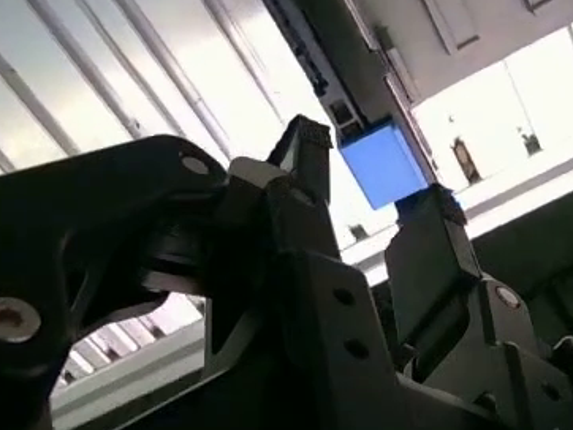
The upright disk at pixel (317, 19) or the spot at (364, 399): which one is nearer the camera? The spot at (364, 399) is closest.
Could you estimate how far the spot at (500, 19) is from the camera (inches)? Approximately 12.9 inches.
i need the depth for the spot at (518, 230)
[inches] Roughly 52.4 inches.
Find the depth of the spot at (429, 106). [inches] 14.3 inches.
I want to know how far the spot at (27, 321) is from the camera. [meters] Roughly 0.072 meters from the viewpoint.
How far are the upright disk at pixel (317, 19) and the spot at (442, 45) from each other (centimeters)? Roughly 16.9 centimeters.
